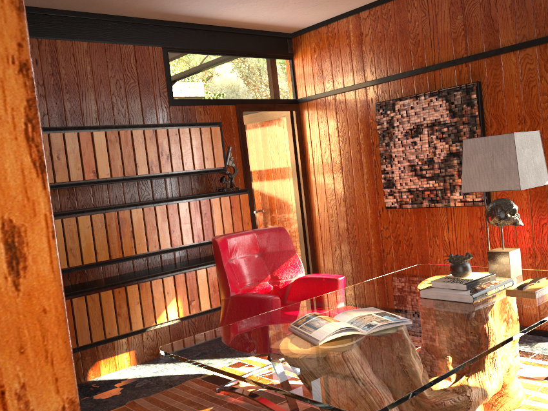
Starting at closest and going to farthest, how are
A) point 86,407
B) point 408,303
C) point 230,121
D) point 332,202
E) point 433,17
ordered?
1. point 408,303
2. point 86,407
3. point 433,17
4. point 230,121
5. point 332,202

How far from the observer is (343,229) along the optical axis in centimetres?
517

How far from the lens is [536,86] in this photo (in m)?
3.72

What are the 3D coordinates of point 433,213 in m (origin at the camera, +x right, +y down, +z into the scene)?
(1.24, 0.06, 4.43)

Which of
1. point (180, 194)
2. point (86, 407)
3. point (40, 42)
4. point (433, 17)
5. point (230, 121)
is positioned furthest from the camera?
point (230, 121)

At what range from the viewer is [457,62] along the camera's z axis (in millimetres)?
4109

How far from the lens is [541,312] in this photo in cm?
226

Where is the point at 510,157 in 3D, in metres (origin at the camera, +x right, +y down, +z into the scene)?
(1.13, -0.23, 2.74)

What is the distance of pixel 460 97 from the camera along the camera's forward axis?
4069 mm

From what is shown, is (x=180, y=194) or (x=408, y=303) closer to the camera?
(x=408, y=303)

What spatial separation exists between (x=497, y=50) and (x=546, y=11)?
37 cm

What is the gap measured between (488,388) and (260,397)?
1.25m

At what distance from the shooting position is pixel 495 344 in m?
1.95

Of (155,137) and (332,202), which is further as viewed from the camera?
(332,202)

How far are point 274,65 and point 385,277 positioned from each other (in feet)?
8.75

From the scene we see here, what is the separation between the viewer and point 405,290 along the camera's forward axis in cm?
291

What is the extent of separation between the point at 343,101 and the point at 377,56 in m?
0.51

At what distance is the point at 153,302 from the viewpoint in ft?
13.2

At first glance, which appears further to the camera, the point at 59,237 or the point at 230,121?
the point at 230,121

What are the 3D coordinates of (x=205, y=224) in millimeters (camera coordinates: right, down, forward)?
(-515, 146, 4315)

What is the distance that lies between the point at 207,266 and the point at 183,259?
0.97 ft

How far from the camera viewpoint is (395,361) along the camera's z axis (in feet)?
6.20

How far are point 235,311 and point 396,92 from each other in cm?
233
